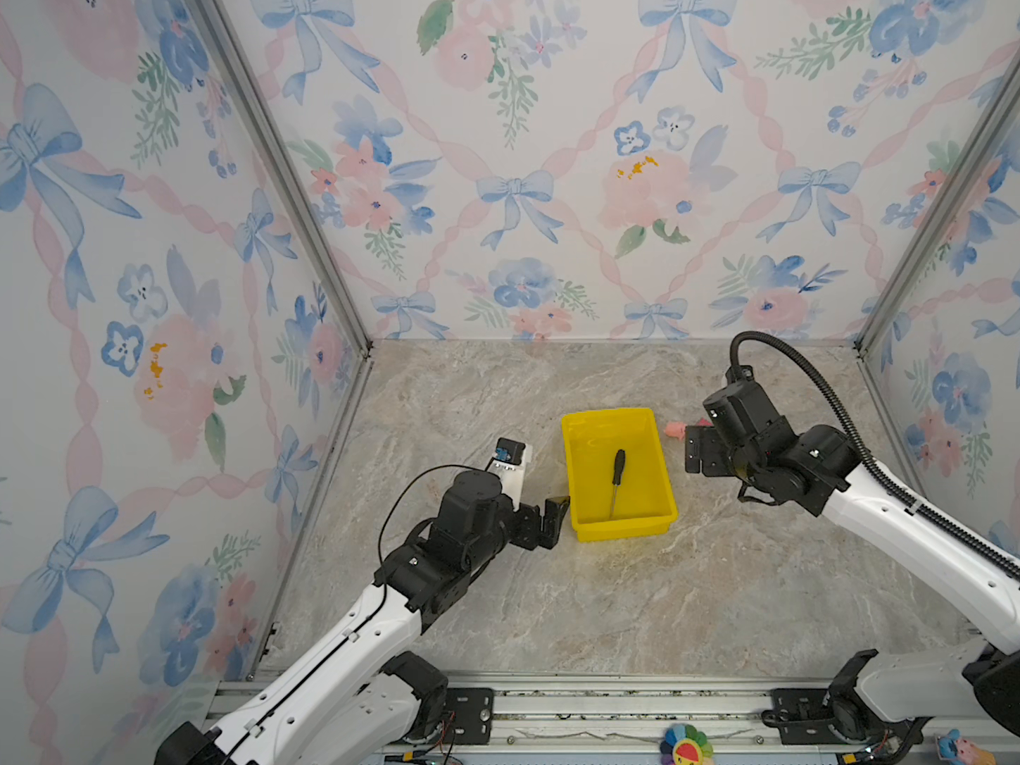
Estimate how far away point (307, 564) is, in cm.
90.3
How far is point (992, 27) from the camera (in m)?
0.765
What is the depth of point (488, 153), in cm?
92.8
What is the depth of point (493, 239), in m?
1.056
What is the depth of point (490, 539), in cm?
65.0
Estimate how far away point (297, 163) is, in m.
0.928
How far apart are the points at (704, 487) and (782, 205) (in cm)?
55.3
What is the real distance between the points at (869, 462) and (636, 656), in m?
0.489
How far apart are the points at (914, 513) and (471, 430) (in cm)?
80.1
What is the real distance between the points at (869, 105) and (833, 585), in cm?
79.2
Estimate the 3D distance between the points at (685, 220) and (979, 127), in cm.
48.9
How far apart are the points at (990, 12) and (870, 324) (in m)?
0.592
